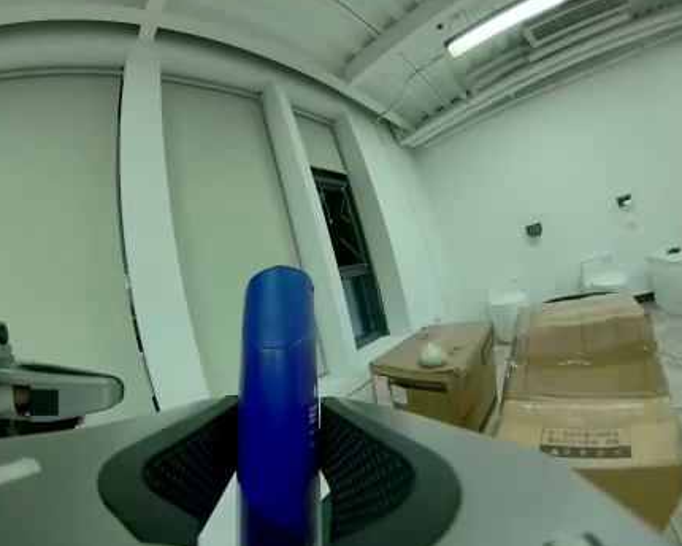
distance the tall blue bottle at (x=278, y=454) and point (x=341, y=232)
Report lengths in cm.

Roughly 214.2cm.

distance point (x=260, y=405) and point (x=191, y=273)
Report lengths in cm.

Roughly 112.9cm.

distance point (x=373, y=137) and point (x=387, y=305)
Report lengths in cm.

Roughly 167.3cm.

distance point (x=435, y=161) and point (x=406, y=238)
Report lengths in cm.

Roughly 144.2cm.

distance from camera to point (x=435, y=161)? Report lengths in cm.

Roughly 292.4cm.

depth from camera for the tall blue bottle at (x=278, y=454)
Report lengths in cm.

Roughly 6.8cm.

